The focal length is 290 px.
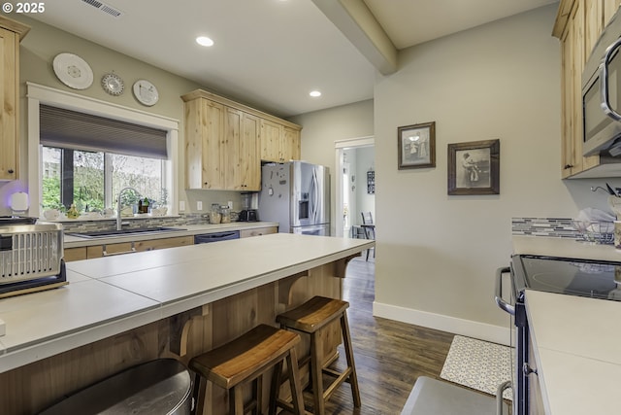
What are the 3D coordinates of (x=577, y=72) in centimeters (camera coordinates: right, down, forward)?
(159, -80, 172)

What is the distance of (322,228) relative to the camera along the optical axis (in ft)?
15.5

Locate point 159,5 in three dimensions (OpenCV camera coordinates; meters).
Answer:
(-1.20, -1.60, 2.30)

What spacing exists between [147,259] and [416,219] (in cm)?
229

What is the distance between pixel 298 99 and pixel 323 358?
3.63 m

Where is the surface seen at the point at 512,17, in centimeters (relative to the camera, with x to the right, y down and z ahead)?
(166, -155, 237)

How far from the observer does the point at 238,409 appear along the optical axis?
1063mm

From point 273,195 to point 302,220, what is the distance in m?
0.58

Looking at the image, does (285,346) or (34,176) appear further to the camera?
(34,176)

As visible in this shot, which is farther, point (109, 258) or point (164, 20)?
point (164, 20)

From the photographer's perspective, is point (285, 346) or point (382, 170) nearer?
point (285, 346)

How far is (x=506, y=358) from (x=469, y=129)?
1.86 metres

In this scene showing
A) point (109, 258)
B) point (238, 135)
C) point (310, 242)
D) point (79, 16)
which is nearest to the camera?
point (109, 258)

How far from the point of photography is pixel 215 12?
239 cm

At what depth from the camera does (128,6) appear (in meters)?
2.31

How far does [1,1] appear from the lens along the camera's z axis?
2248 millimetres

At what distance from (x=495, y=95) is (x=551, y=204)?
99 centimetres

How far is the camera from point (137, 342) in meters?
1.05

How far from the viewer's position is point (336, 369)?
2033mm

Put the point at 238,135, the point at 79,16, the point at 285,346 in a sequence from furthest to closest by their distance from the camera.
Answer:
the point at 238,135, the point at 79,16, the point at 285,346

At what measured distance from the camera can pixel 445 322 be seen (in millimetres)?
2656

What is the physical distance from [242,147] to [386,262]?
2.52m

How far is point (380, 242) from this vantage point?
300 centimetres
